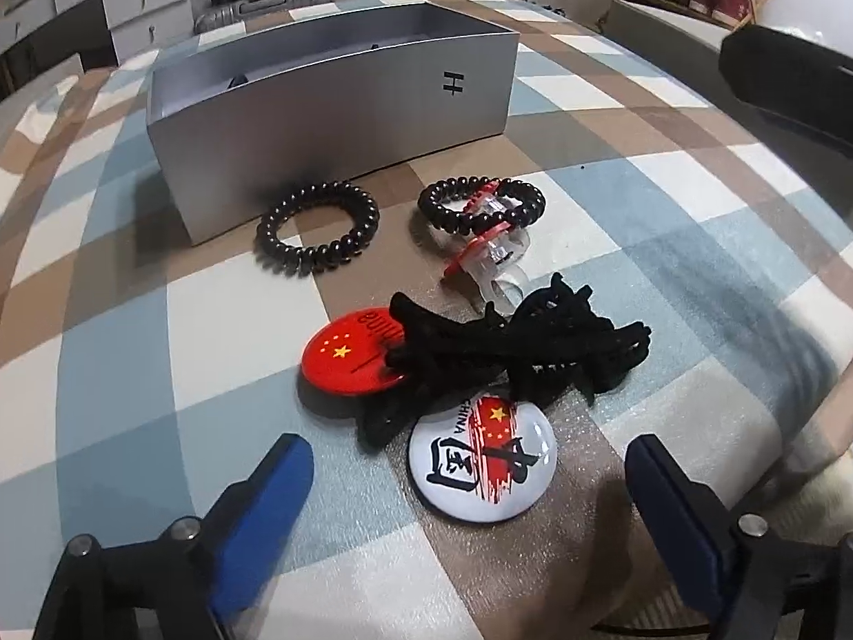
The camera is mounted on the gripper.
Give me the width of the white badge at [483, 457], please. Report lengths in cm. Around 4.2 cm
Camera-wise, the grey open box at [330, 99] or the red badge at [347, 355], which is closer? The red badge
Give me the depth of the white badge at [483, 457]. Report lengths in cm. Around 11.5 cm
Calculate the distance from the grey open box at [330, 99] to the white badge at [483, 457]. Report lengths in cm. Around 15.2 cm
